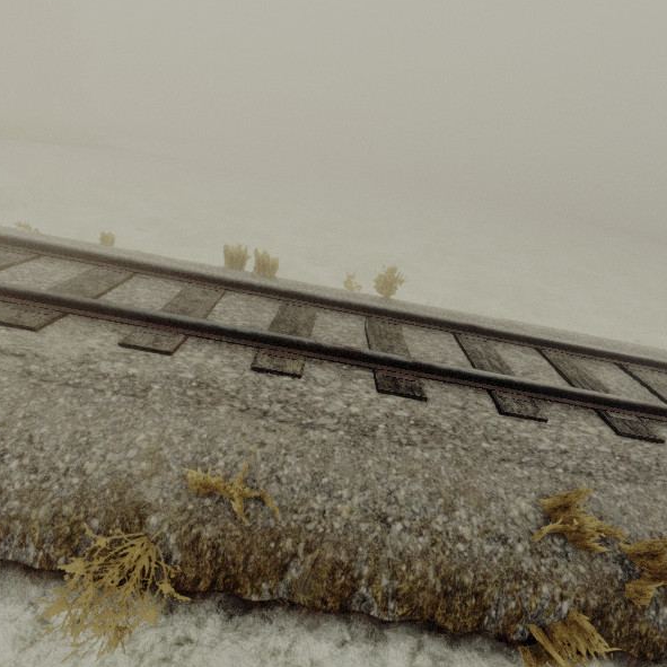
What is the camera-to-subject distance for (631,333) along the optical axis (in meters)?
12.2

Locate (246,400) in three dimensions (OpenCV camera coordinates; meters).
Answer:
(-0.86, 0.66, 3.60)

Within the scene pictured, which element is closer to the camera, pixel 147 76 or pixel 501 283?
pixel 501 283

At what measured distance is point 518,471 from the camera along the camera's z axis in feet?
11.7

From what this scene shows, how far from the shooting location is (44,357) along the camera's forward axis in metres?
3.55

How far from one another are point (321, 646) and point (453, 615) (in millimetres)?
1002

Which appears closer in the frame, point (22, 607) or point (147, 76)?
point (22, 607)

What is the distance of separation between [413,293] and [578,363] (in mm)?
6281

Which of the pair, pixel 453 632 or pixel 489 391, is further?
pixel 489 391

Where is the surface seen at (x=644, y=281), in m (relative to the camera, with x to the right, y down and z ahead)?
(18.88, -3.18, 21.83)

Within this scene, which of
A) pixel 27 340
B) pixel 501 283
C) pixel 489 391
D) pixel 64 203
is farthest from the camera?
pixel 501 283

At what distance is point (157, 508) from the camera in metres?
2.70

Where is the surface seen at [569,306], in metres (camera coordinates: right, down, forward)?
(9.03, -1.06, 13.81)

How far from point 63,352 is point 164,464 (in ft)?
5.73

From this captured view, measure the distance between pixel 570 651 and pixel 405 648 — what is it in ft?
3.79

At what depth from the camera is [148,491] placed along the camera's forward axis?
2.76 meters

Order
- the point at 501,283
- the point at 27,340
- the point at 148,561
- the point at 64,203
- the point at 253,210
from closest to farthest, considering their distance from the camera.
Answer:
the point at 148,561 < the point at 27,340 < the point at 64,203 < the point at 501,283 < the point at 253,210

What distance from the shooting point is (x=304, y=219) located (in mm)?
18778

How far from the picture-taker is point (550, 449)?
3.81 meters

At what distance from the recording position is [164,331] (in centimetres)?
417

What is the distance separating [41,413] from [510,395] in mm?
4794

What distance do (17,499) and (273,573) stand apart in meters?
1.95
